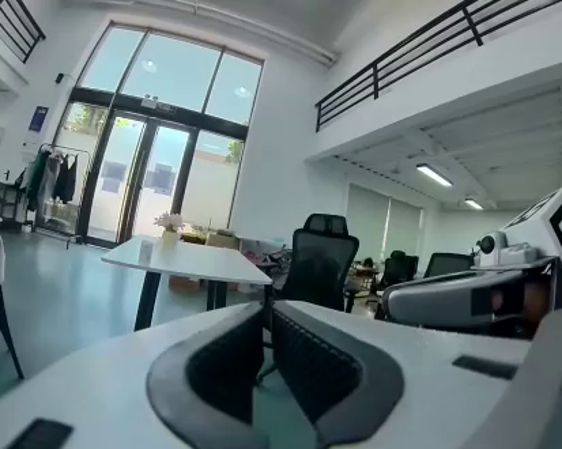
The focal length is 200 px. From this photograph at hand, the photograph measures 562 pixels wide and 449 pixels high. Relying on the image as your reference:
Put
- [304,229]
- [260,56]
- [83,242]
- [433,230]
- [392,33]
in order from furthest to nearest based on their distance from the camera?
[433,230], [260,56], [83,242], [392,33], [304,229]

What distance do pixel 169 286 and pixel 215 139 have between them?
8.793 feet

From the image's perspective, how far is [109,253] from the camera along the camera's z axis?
0.67 m

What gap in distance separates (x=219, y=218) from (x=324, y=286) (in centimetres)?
262.9

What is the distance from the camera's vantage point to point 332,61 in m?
3.77

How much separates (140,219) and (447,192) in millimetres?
7191

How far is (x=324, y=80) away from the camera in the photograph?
13.279 ft

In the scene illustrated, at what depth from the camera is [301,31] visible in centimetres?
338.9

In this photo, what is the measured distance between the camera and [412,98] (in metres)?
1.90

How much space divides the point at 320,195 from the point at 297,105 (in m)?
1.95

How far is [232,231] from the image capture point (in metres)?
3.27

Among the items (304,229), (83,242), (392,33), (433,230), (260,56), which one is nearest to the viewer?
(304,229)

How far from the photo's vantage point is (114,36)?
95.19 inches

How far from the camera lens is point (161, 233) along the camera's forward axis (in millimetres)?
3273

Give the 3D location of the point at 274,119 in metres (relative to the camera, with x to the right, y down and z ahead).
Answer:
(-0.111, -2.058, 3.702)

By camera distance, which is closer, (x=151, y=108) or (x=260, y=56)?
(x=151, y=108)

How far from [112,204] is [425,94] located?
4770 millimetres

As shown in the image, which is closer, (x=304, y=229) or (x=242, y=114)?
(x=304, y=229)

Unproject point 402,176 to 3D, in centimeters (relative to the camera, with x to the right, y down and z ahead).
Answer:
(293.4, -110.7, 454.4)

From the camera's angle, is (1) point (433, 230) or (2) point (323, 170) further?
(1) point (433, 230)

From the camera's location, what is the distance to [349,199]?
4576 millimetres

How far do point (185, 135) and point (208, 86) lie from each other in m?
1.15

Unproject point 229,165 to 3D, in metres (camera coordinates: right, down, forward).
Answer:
(-0.967, -1.109, 3.673)
